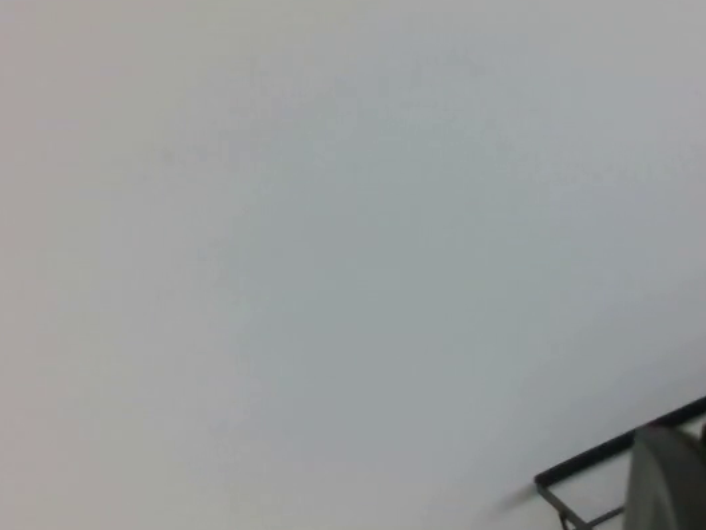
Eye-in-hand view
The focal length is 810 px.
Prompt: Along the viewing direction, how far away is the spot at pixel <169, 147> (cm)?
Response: Close to 41.6 cm.

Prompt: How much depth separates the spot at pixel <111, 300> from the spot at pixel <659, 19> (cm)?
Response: The spot at pixel <659, 19> is 6.9 cm farther back.

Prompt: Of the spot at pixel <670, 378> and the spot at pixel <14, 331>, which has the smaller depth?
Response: The spot at pixel <14, 331> is nearer.

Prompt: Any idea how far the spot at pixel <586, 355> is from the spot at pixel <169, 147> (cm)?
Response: 31.9 cm

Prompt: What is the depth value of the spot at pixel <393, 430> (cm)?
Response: The spot at pixel <393, 430> sits about 52.1 cm away.

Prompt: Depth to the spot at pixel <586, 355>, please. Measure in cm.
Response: 56.2 cm or so.

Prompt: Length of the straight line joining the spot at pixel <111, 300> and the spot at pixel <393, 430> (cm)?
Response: That's roughly 19.8 cm.

